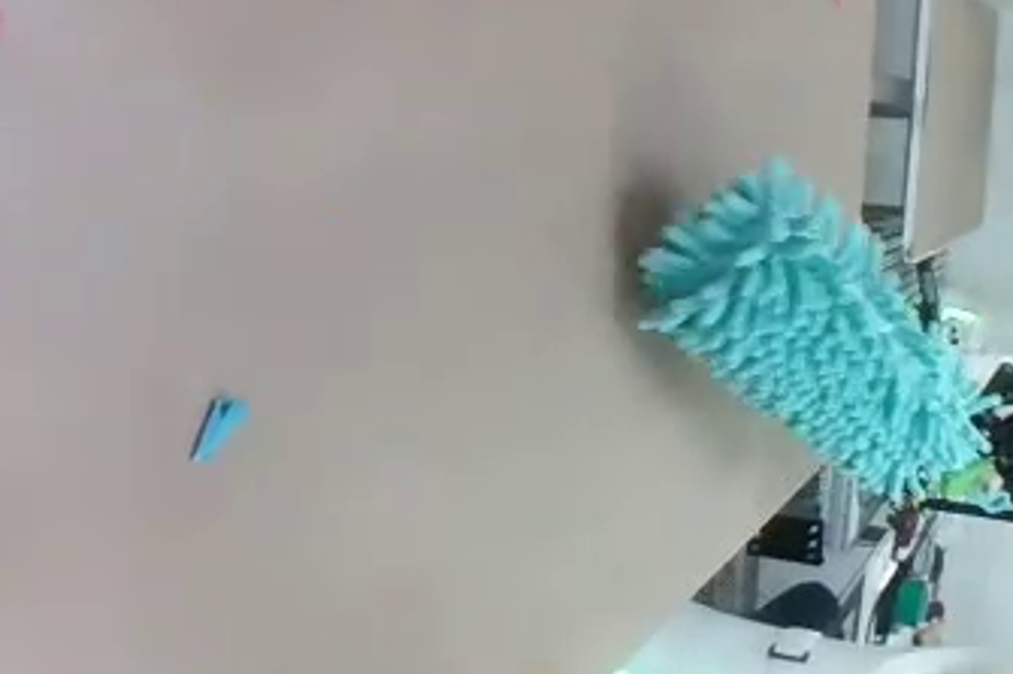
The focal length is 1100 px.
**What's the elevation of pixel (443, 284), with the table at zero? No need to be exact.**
About 0 millimetres.

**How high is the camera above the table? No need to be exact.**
About 214 millimetres.

